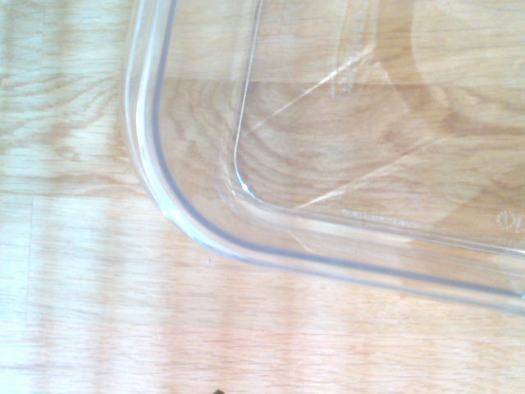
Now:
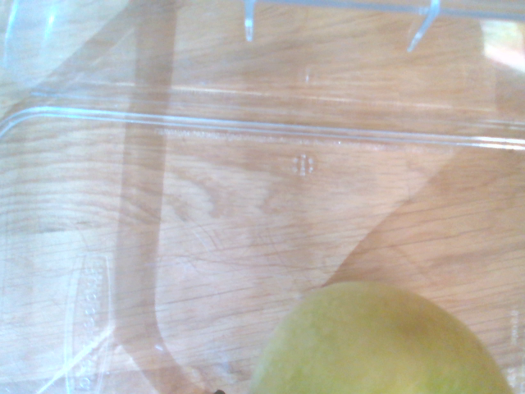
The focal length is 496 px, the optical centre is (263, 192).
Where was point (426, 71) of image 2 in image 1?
out of view
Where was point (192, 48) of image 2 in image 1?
out of view
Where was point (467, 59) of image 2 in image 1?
out of view
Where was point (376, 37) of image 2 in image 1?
out of view
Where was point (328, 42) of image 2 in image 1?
out of view
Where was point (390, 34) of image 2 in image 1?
out of view
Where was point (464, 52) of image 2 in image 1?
out of view
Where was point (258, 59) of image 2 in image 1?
out of view
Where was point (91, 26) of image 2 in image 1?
out of view
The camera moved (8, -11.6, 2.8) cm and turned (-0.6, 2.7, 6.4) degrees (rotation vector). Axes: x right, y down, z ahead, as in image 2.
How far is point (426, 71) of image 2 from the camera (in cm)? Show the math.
Match in image 1: out of view, so can't triangulate
Depth ~ 19.5 cm
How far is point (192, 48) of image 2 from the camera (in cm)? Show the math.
Match in image 1: out of view, so can't triangulate
Depth ~ 19.2 cm
